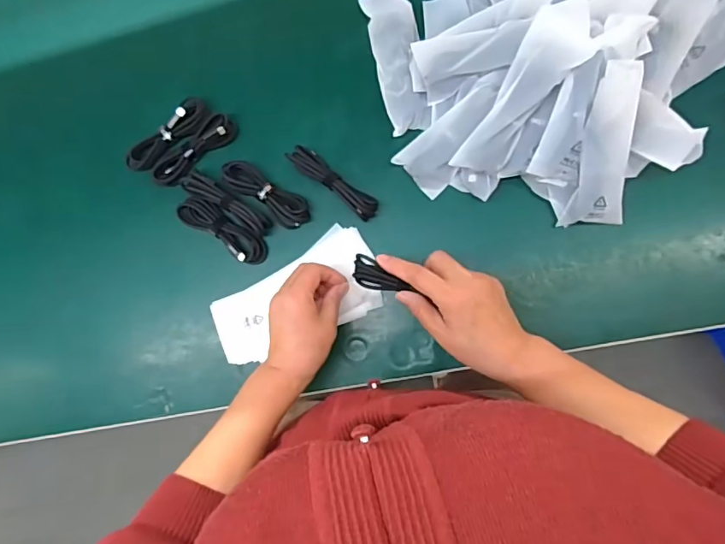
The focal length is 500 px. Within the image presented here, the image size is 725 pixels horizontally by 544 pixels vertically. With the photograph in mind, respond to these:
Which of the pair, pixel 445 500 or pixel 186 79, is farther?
pixel 186 79

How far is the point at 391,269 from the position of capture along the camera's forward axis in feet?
1.543

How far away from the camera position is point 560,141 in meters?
0.480

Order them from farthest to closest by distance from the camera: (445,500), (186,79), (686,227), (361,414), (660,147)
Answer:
(186,79)
(686,227)
(660,147)
(361,414)
(445,500)

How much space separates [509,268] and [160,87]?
18.89 inches

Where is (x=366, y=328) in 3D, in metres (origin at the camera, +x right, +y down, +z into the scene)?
(0.003, 0.062, 0.543)

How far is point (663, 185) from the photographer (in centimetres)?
51.3

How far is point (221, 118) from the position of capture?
549 millimetres

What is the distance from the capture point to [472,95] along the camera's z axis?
498mm

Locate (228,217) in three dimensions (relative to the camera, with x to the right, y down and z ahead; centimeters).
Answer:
(-15.1, -6.1, 55.1)

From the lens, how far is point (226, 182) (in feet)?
1.806

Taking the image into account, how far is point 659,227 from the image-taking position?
1.694 ft

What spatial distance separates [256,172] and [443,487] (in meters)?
0.427

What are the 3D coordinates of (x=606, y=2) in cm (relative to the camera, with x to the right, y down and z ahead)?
(21.1, -23.4, 45.1)

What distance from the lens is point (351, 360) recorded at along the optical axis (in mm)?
547

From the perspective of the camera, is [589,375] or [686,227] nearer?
[589,375]

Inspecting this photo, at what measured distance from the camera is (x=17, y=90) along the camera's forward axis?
1.915 ft

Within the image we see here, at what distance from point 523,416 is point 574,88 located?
1.158 ft

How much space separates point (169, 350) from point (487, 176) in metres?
0.399

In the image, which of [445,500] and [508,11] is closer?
[445,500]

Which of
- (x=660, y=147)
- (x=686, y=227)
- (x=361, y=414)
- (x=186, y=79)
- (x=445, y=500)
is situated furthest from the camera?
(x=186, y=79)

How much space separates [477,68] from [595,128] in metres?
0.123

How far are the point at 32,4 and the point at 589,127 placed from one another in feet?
2.334
